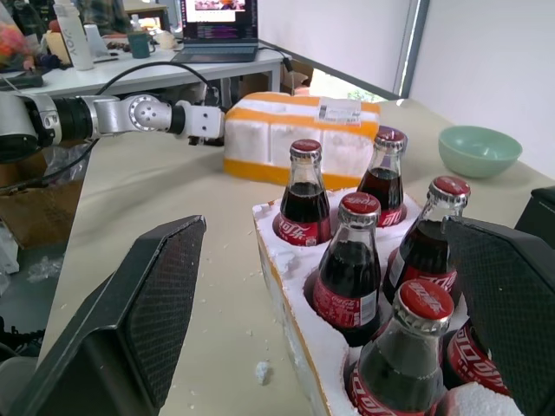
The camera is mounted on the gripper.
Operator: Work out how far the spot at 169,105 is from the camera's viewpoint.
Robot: 54.5 cm
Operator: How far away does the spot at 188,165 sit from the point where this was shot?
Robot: 63.6 cm
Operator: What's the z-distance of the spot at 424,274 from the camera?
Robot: 27.8 cm
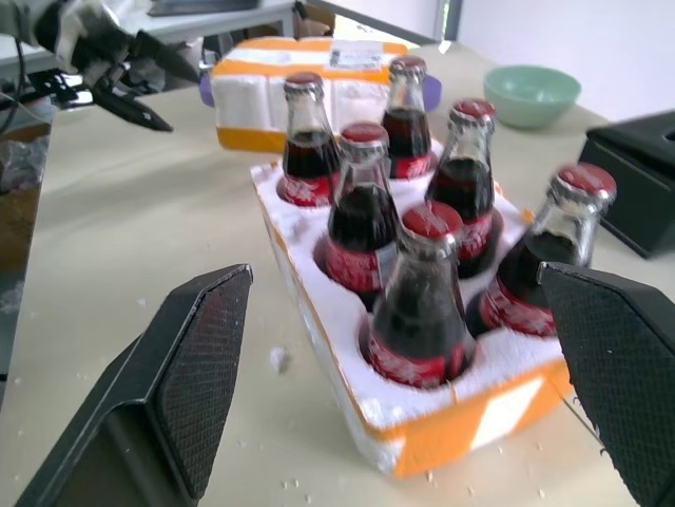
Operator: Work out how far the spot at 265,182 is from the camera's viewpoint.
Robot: 36.8 cm
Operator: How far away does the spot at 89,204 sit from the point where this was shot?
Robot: 50.9 cm
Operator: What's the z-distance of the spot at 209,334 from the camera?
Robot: 7.5 cm
